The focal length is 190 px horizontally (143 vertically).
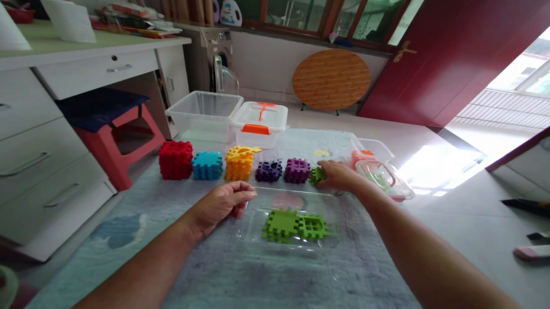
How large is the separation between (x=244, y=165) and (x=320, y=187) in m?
0.193

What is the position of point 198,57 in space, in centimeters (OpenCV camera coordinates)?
(-51.0, -84.6, 118.6)

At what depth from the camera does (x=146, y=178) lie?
458 millimetres

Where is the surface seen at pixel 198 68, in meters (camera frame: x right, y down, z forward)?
(-0.522, -0.783, 1.247)

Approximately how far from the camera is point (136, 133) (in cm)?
134.7

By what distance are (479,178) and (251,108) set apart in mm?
2269

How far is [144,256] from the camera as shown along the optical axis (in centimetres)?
28.2

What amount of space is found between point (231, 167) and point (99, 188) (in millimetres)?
788

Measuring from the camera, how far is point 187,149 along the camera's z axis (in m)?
0.413

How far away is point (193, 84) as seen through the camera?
1.311 metres

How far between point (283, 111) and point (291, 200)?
0.346 meters

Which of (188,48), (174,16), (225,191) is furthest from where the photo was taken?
(174,16)

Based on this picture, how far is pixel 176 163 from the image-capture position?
412 millimetres

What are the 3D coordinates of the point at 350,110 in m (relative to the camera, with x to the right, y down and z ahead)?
(0.907, -0.700, 2.144)

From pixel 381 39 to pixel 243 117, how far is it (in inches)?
87.49

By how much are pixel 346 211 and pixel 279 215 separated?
0.156 metres

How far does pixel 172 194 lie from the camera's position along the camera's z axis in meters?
0.429

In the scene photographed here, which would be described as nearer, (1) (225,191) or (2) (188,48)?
(1) (225,191)

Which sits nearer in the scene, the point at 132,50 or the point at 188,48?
the point at 132,50

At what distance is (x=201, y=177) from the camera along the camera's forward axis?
0.454 m

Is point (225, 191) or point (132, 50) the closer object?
point (225, 191)

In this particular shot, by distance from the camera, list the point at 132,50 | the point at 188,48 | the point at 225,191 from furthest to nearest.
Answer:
the point at 188,48
the point at 132,50
the point at 225,191

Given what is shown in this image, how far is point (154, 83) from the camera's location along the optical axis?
3.265ft
